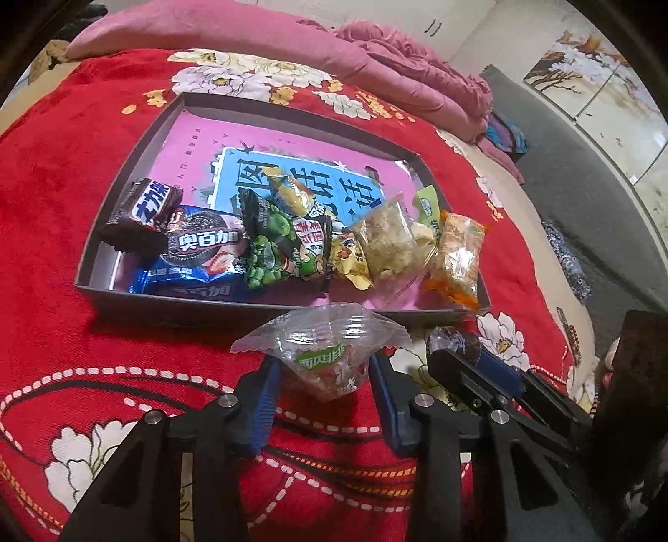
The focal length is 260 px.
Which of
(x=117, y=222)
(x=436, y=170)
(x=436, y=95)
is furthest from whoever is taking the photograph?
(x=436, y=95)

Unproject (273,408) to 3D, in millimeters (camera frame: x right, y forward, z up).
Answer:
(-21, 88, -47)

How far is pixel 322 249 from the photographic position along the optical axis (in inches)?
5.84

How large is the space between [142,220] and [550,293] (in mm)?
677

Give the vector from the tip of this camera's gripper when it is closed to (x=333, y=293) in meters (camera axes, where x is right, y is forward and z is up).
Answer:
(0.003, 0.042, 0.029)

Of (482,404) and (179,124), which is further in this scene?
(179,124)

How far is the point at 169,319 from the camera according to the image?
11.3cm

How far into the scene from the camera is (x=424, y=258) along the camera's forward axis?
0.184 meters

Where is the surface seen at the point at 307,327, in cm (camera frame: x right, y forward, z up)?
(-0.9, 10.8, -1.8)

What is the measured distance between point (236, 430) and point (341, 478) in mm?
88

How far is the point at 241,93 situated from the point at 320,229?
0.261 meters

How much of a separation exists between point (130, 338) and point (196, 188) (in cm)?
11.9

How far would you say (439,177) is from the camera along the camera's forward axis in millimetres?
339

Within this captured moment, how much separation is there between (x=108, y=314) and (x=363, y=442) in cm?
16.2

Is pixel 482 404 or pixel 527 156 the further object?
pixel 527 156

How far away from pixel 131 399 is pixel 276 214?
0.122 meters

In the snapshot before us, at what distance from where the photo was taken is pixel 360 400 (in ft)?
0.476

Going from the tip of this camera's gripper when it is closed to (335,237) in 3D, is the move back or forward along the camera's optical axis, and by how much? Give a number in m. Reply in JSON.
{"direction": "forward", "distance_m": 0.039}

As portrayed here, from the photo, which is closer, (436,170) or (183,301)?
(183,301)

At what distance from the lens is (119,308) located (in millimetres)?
97

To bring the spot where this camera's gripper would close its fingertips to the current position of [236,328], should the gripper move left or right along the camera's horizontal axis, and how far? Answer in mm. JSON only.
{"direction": "left", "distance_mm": 50}

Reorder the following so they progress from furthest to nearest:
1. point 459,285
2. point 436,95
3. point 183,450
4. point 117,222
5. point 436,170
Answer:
point 436,95
point 436,170
point 459,285
point 117,222
point 183,450

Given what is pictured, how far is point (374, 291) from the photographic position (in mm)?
181

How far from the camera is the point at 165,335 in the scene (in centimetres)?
11.3

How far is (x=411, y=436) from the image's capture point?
65 mm

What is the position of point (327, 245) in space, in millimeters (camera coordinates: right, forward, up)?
(-1, 158, 25)

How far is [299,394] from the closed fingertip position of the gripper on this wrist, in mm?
30
